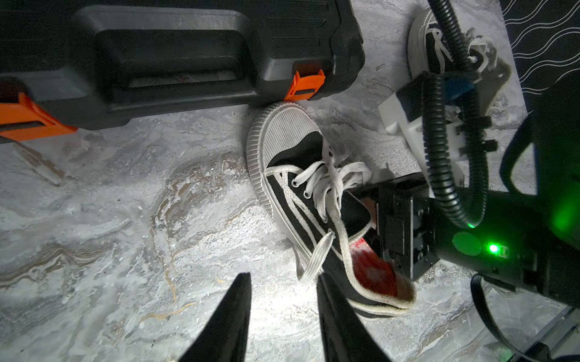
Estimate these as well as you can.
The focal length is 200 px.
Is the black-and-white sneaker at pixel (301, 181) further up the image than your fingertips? Yes.
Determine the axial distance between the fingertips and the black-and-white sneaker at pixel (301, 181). Estimated 4.3 in.
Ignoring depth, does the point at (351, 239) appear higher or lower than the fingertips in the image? The point at (351, 239) is higher in the image.
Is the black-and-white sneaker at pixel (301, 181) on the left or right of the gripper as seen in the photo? right
